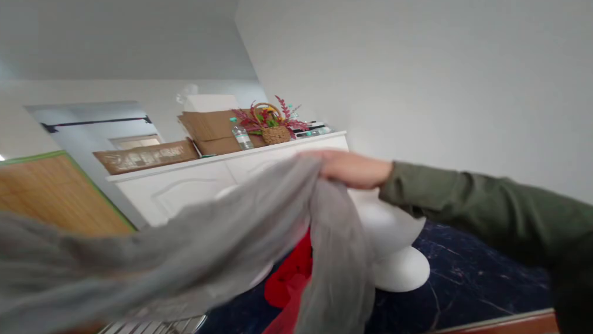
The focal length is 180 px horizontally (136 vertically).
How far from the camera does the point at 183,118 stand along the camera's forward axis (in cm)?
105.1

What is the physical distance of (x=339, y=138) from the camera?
4.191ft

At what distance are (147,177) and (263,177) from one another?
3.003 ft

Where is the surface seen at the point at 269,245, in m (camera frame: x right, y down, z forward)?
(-0.021, 0.084, 0.147)

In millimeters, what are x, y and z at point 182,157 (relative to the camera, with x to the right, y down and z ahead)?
(-500, -46, 950)

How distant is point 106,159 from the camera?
35.23 inches

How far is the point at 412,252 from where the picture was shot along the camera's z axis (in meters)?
0.372

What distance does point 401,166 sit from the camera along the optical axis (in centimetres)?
17.7

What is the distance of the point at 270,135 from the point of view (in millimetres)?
1054

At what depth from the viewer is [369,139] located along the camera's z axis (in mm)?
1312

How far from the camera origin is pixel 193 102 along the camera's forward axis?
42.41 inches

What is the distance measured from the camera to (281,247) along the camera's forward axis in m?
0.154

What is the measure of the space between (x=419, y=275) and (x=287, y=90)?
1931mm

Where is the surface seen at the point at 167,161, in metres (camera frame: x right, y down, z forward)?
(-0.556, -0.023, 0.934)
